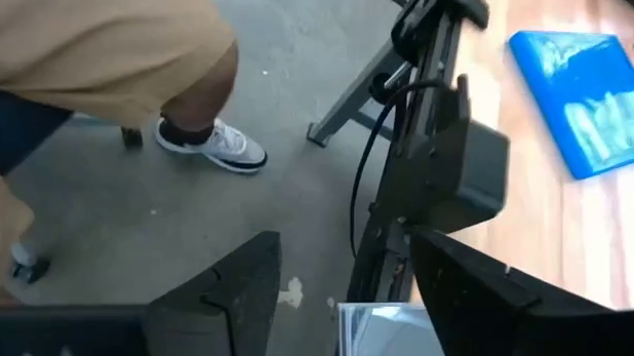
Q: Which of these is closer to the viewer: point (165, 213) or point (459, 89)?
A: Point (459, 89)
Q: Range to point (150, 96), in cm?
A: 40.8 centimeters
Q: At what distance from the camera does point (74, 168) appear, in cm?
A: 69.9 centimeters
